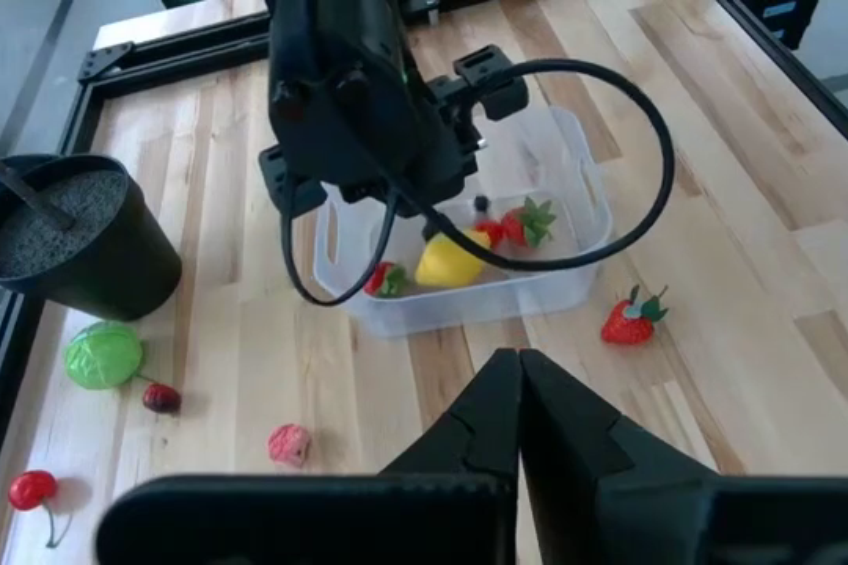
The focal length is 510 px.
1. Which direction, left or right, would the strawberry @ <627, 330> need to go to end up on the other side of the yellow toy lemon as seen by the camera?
Left.
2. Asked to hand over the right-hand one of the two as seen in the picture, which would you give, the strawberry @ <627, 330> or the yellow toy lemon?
The strawberry.
